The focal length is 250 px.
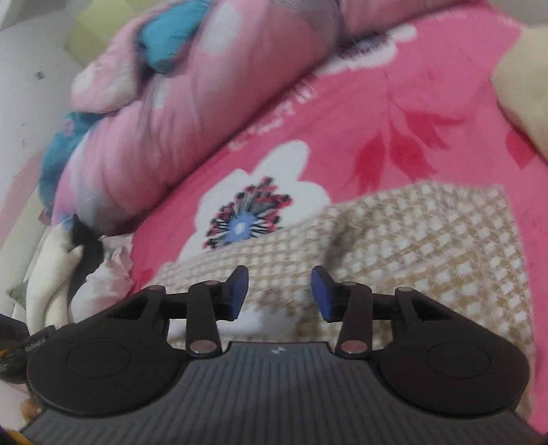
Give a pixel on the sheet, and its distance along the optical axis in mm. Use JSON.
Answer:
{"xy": [393, 113], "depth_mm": 270}

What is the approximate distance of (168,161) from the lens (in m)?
0.45

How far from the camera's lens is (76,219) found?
48.5 centimetres

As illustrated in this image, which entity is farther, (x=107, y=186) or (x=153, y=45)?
(x=107, y=186)

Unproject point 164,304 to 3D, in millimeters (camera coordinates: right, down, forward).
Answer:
(-41, 34, 82)

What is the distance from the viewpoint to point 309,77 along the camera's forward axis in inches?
17.33

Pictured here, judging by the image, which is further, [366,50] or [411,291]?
[366,50]

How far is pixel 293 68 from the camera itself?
413 millimetres

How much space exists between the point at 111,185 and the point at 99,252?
0.468ft

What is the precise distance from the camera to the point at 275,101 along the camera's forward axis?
1.478 ft

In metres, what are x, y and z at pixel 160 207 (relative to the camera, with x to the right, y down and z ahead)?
(-0.252, -0.007, 0.513)

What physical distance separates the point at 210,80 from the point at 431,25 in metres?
0.44

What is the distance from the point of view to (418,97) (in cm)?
25.8

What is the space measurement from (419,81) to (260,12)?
10.93 inches

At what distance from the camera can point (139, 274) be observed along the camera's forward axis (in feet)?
1.40

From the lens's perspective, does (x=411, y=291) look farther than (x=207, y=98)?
No

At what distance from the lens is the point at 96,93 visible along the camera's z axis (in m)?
0.46

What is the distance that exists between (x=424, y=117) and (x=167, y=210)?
1.532 ft
